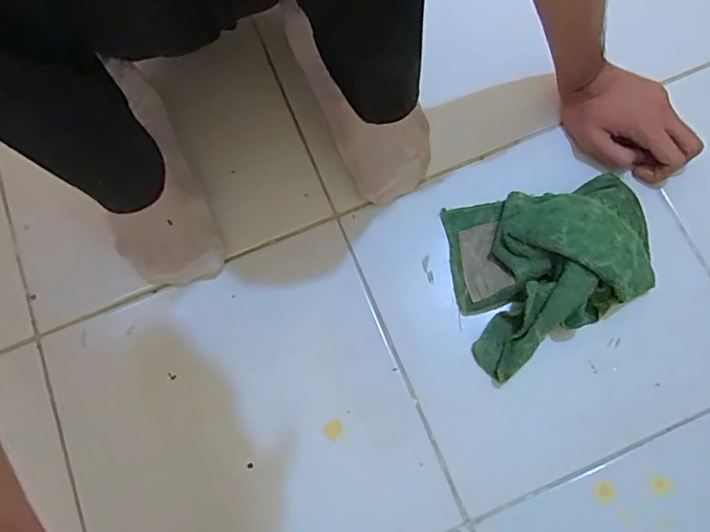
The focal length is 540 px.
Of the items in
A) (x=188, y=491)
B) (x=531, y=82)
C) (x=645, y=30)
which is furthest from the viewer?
(x=645, y=30)

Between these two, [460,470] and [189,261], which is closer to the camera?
[460,470]

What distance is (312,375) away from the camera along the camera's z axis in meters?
0.50

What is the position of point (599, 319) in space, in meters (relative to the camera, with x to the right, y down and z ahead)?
(0.222, 0.049, 0.474)

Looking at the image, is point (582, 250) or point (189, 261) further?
point (189, 261)

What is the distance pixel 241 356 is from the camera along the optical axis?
50.3 centimetres

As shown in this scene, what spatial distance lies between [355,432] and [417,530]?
0.09m

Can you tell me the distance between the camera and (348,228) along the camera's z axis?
527 millimetres

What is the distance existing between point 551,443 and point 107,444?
0.48 meters

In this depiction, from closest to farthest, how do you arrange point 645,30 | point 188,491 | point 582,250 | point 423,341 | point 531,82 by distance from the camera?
point 582,250
point 423,341
point 531,82
point 188,491
point 645,30

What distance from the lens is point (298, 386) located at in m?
0.49

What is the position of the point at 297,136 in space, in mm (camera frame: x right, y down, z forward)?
(-58, -132, 551)

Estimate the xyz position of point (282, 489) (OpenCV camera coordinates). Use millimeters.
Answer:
(-60, 190, 464)

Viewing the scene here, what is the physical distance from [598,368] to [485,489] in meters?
0.14

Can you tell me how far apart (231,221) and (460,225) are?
22.2 cm

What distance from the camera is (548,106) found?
0.53 metres

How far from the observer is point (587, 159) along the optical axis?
518 mm

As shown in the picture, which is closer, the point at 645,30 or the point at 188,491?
the point at 188,491

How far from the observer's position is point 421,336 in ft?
1.61

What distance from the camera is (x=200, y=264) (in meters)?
0.51

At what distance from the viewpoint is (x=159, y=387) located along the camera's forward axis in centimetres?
66.3

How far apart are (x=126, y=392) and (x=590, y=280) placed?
52.7 centimetres

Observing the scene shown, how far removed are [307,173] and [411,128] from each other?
11.3 cm
